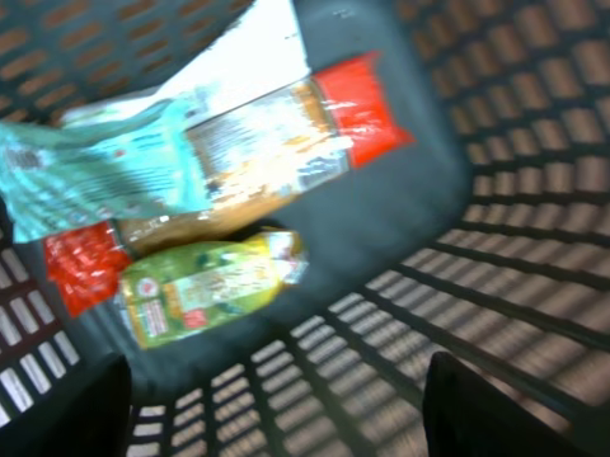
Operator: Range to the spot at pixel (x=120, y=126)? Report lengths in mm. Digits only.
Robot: 256
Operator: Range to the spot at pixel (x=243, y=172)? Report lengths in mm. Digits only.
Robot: 310
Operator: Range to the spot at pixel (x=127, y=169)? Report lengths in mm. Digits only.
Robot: 261
